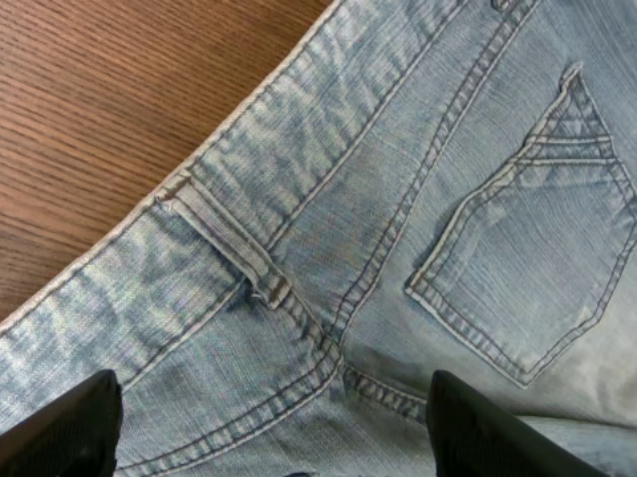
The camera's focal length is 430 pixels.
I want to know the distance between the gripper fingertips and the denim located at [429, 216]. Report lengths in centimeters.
13.1
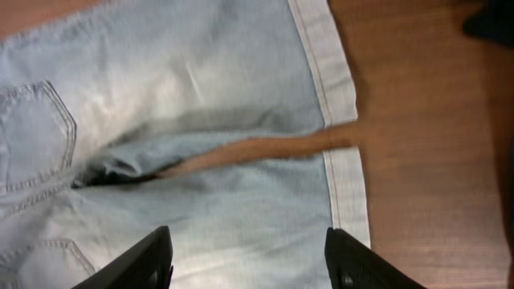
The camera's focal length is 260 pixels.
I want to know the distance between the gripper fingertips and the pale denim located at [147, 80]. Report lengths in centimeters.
25.3
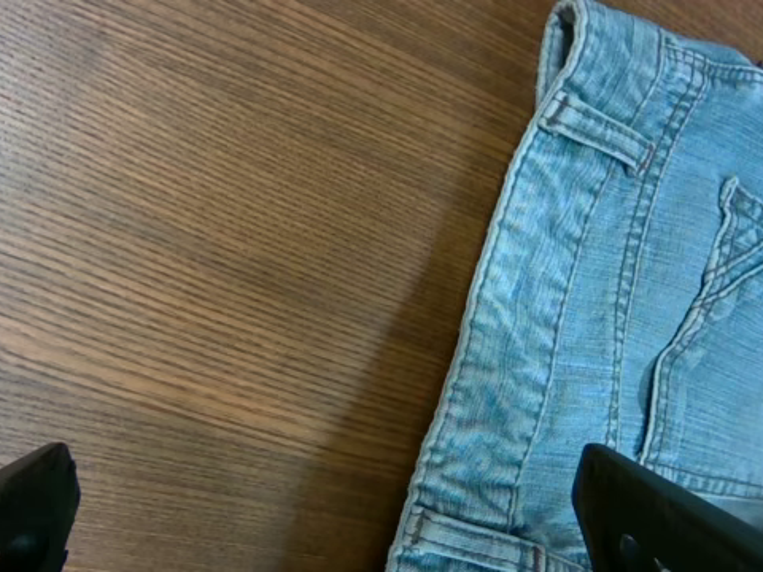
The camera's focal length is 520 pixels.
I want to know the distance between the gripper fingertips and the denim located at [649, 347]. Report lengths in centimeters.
18.0
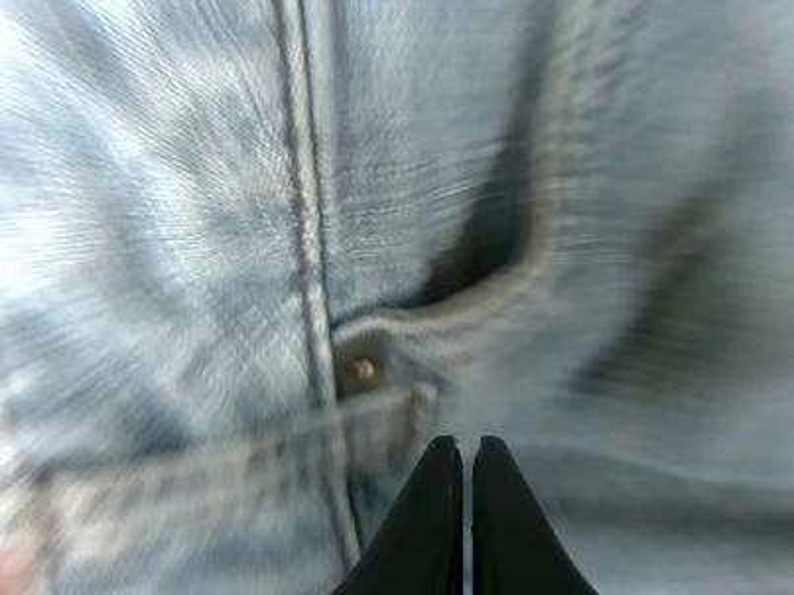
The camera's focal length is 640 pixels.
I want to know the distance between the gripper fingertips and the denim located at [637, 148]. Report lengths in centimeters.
7.8
